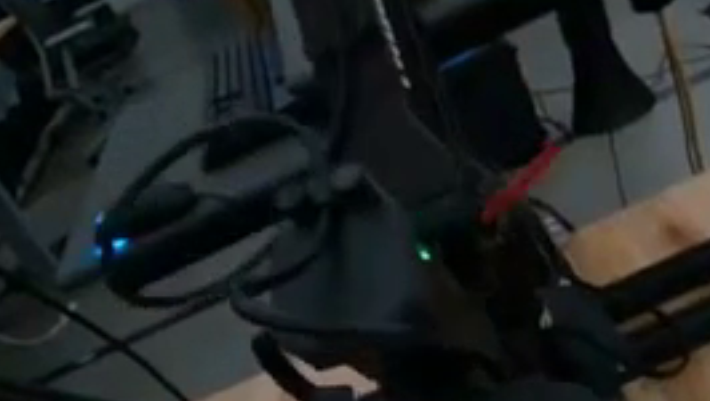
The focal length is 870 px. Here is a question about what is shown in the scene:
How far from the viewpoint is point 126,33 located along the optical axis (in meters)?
4.930

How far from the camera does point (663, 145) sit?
238.6cm

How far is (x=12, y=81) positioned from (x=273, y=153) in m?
4.118

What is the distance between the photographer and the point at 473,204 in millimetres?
379

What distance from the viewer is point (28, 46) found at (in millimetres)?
4639

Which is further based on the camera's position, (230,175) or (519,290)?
(230,175)

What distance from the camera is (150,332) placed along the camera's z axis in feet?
9.402

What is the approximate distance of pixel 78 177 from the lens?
426.8 cm

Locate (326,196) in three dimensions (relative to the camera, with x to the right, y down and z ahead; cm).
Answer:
(-1.1, -0.1, 33.5)

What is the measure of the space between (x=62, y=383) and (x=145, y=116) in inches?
71.78

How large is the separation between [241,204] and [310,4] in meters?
0.518

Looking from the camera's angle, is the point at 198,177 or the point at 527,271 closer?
the point at 527,271

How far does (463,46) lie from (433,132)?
19.79 inches

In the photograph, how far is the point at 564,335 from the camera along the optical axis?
0.537 meters

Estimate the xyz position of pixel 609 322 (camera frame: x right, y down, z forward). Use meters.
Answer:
(0.166, 0.080, 0.559)

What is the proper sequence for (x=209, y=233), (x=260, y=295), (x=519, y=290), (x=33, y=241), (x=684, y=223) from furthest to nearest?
(x=33, y=241) > (x=209, y=233) > (x=684, y=223) > (x=519, y=290) > (x=260, y=295)

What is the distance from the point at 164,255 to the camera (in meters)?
0.924

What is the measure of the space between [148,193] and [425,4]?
360 millimetres

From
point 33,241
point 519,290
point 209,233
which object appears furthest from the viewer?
point 33,241

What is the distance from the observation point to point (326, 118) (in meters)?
0.408

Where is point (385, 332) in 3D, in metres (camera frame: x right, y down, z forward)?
(0.011, 0.046, 0.297)

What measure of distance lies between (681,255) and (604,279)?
0.203 ft

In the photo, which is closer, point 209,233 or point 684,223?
point 684,223
